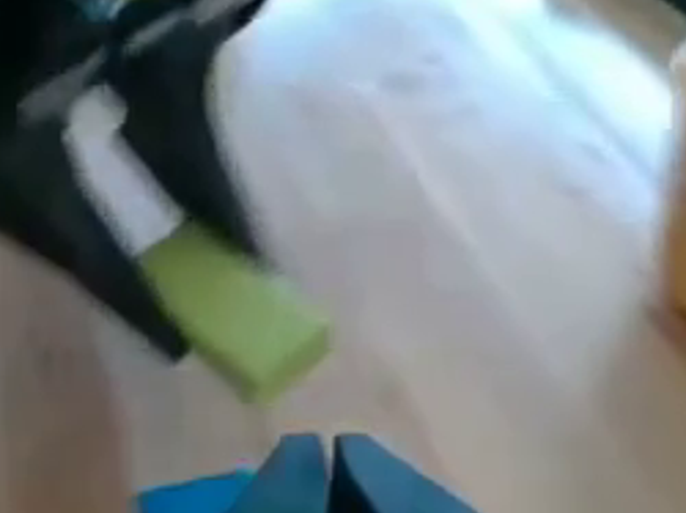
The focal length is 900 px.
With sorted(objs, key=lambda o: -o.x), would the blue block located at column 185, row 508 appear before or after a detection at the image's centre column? After
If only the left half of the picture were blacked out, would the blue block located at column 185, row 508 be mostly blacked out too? Yes
